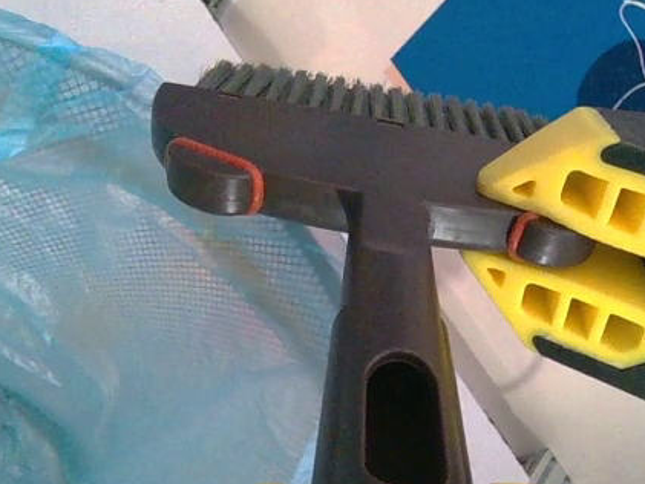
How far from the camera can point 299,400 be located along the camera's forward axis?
24.9 centimetres

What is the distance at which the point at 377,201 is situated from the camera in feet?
0.514

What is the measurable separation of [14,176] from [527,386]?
0.622 m

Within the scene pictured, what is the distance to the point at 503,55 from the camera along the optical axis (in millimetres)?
624

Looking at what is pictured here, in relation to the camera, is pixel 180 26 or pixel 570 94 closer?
pixel 570 94

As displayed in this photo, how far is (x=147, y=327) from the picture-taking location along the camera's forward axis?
0.301 metres

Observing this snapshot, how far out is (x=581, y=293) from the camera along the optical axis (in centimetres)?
15.2

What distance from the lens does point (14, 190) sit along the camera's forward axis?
260mm

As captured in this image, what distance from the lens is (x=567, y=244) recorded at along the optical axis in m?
0.152

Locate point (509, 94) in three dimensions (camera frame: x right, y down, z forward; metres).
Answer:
(0.197, -0.155, 0.631)

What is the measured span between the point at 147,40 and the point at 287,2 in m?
0.190

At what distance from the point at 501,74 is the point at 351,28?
0.196 meters

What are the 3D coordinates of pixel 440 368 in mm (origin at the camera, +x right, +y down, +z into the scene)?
(20, 22, 101)

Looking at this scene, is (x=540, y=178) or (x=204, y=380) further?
(x=204, y=380)

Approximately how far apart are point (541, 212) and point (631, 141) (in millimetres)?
27

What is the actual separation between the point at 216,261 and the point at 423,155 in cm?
11.8

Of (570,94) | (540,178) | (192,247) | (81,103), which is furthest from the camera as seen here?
(570,94)

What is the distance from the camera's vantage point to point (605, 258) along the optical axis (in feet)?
0.529

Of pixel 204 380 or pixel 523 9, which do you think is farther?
pixel 523 9

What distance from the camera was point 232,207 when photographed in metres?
0.159

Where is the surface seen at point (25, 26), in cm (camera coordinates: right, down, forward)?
(-9.9, -7.2, 21.6)

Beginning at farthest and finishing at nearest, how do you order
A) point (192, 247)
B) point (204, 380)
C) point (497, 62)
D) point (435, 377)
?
point (497, 62), point (204, 380), point (192, 247), point (435, 377)

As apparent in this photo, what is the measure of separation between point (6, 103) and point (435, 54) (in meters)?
0.529
